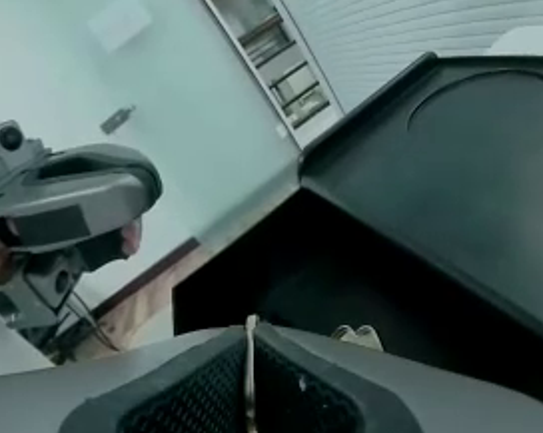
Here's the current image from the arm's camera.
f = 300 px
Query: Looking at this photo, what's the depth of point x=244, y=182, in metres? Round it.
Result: Roughly 1.81 m from the viewpoint.
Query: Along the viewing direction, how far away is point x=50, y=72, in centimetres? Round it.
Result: 126 cm.
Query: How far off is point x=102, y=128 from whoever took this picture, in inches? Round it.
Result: It's roughly 57 in from the lens.
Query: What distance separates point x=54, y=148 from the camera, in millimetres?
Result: The depth is 1417 mm.
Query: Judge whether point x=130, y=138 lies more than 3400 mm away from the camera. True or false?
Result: False.
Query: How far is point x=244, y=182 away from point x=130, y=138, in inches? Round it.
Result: That's roughly 28 in.
